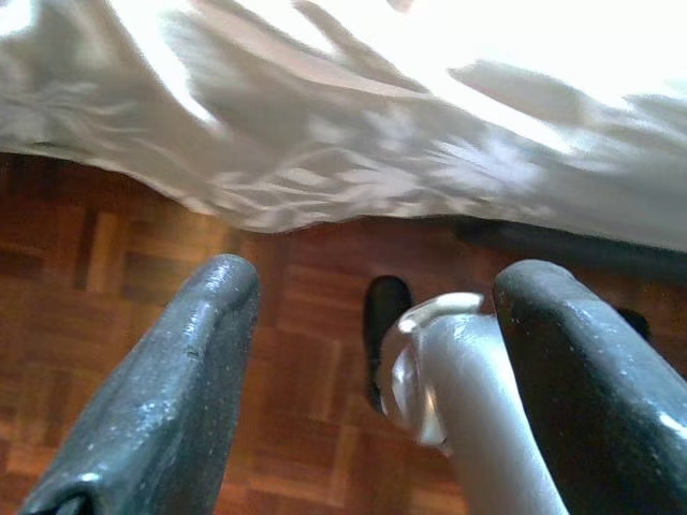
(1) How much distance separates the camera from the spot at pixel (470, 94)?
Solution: Approx. 242 millimeters.
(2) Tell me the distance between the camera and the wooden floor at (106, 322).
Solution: Approx. 709 millimeters.
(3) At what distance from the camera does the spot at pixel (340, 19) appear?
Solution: Approx. 236 millimeters.
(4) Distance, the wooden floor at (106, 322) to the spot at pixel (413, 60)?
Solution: Approx. 675 millimeters.
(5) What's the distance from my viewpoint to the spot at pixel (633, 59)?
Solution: Approx. 225 millimeters.
